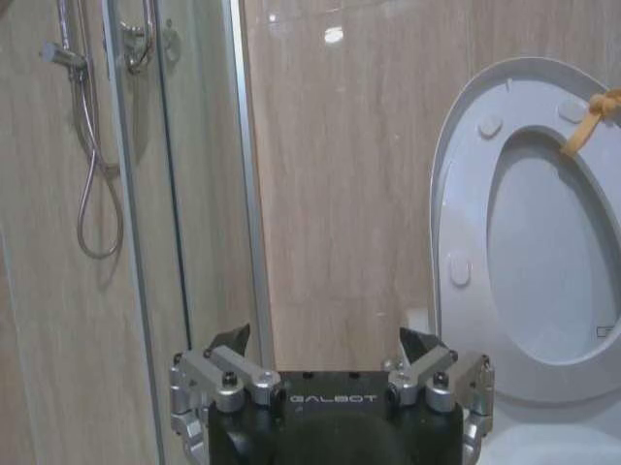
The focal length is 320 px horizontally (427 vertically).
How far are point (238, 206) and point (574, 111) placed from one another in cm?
73.1

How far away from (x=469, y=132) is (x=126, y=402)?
43.37 inches

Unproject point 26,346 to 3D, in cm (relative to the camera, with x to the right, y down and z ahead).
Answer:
(-91.9, 26.9, 101.2)

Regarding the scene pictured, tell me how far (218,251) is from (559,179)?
690 mm

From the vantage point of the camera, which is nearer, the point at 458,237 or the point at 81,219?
the point at 458,237

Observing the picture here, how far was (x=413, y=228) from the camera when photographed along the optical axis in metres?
0.877

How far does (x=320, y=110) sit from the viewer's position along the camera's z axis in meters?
0.888

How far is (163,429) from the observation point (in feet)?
1.623

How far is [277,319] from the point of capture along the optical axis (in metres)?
0.943

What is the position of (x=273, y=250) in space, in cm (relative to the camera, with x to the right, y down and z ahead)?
(-11.5, 3.3, 93.6)

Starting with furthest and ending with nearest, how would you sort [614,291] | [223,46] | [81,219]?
[81,219], [223,46], [614,291]

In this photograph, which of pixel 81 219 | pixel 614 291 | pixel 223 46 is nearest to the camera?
pixel 614 291

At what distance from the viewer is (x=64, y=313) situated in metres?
0.992

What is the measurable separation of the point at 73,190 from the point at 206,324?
652 millimetres

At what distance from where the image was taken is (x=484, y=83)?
59.7 cm

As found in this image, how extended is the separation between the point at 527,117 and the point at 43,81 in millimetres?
1275

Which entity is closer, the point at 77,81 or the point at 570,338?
the point at 570,338

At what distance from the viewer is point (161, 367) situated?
50.5 centimetres

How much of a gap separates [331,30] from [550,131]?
0.557 metres

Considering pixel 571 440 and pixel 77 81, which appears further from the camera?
pixel 77 81

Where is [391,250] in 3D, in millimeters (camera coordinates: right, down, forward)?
(225, 31, 887)

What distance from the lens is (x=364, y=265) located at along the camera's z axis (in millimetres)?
897

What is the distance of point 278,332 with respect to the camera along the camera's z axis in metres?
0.942
